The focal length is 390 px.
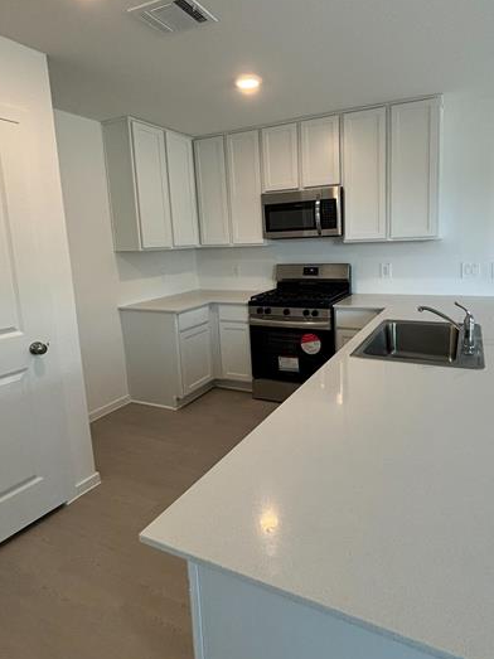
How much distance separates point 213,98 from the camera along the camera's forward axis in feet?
8.74

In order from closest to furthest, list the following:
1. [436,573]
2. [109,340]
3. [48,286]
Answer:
[436,573] < [48,286] < [109,340]

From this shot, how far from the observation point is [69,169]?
3087mm

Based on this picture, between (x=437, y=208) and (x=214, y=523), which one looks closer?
(x=214, y=523)

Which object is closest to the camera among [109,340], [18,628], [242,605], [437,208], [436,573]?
[436,573]

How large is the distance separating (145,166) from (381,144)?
1980 mm

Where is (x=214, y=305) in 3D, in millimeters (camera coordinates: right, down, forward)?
(-291, -253, 3749)

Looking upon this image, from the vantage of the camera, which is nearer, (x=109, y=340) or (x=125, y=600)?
(x=125, y=600)

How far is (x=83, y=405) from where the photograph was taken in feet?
8.12

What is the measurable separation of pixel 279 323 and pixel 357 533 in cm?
257

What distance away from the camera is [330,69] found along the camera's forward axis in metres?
2.20

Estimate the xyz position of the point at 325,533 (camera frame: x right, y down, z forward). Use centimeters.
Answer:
(16, 39, 78)

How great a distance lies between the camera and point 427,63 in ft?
6.91

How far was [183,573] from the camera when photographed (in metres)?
1.88

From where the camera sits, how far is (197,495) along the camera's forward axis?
94 centimetres

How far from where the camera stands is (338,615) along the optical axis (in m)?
0.64

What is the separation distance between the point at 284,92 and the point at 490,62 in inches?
51.7

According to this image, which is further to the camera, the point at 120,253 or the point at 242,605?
the point at 120,253

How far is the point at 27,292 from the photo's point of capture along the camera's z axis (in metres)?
2.10

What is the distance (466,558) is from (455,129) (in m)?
3.25

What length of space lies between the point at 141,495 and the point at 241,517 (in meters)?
1.81

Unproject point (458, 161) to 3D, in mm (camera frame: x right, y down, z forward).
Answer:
(1724, -1375, 2895)

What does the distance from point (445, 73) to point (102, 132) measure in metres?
2.69
